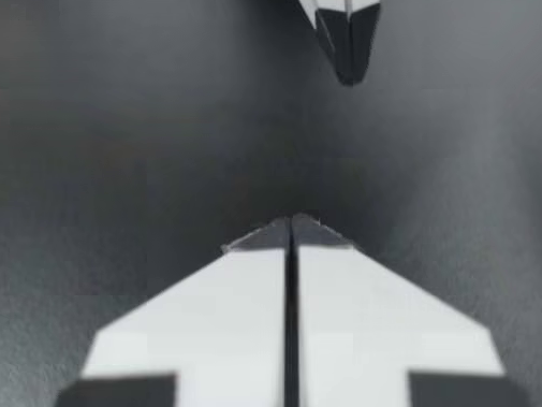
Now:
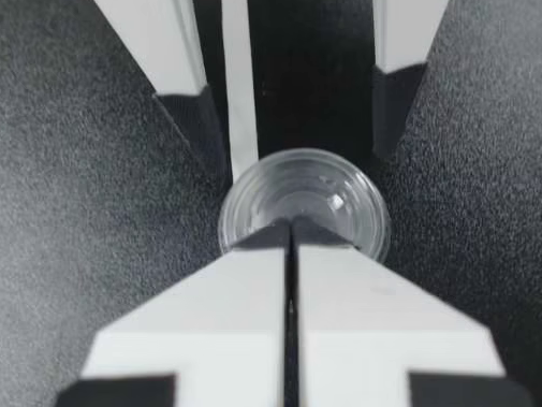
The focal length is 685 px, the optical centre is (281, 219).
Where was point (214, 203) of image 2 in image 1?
hidden
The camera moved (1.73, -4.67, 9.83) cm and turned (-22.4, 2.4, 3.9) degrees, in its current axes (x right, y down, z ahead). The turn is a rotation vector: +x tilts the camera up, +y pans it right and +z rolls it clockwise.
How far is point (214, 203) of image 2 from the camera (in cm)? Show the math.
Same point in image 1: hidden, so can't triangulate
Depth by eye ~ 21.5 cm
